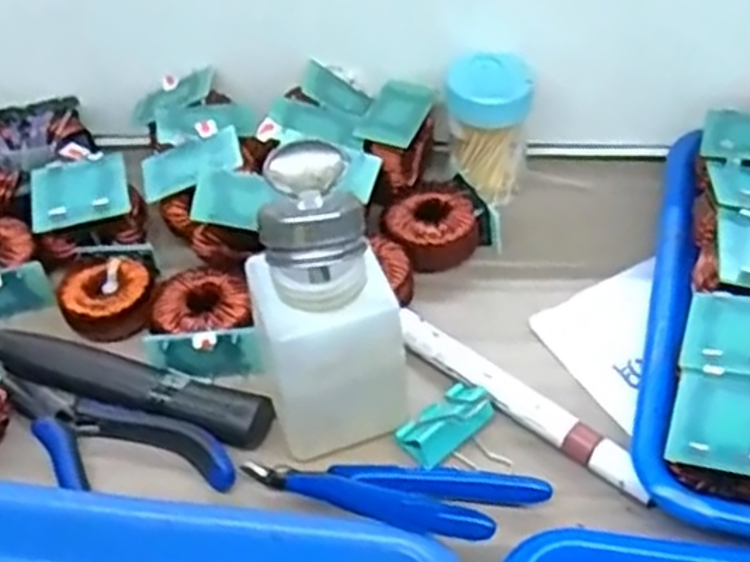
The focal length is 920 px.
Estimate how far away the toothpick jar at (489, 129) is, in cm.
49.2
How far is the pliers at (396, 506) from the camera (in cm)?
37.6
